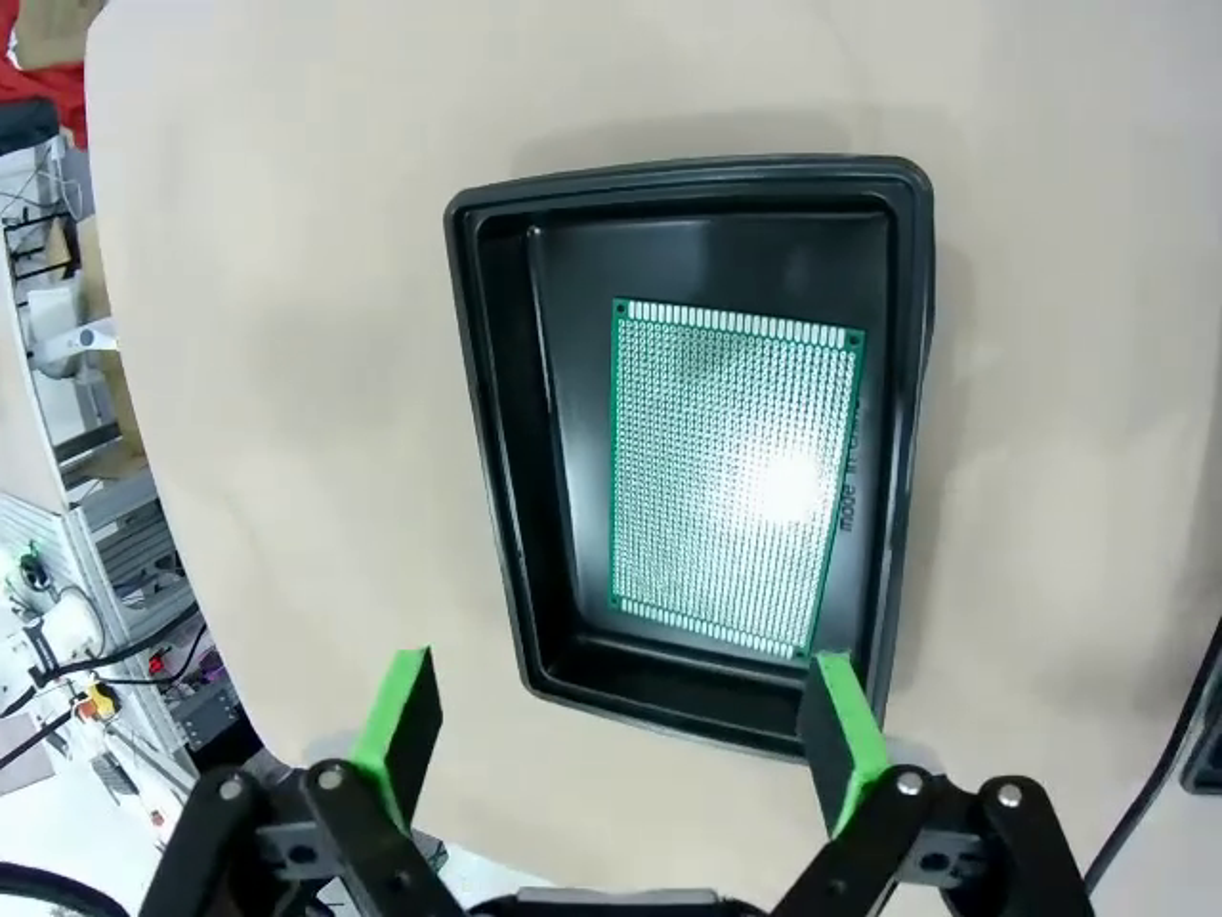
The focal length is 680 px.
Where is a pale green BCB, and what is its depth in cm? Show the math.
Position in the image: (736, 480)
Edges: (614, 468), (839, 494)
Span in pixels = √((839 - 614)² + (494 - 468)²) = 226 px
Real span ≈ 7.8 cm
Depth = focal length × real span / span in pixels = 680 × 7.8 / 226 = 23.5 cm
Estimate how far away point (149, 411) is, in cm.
38.1
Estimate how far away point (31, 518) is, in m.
1.141
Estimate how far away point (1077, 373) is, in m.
0.160
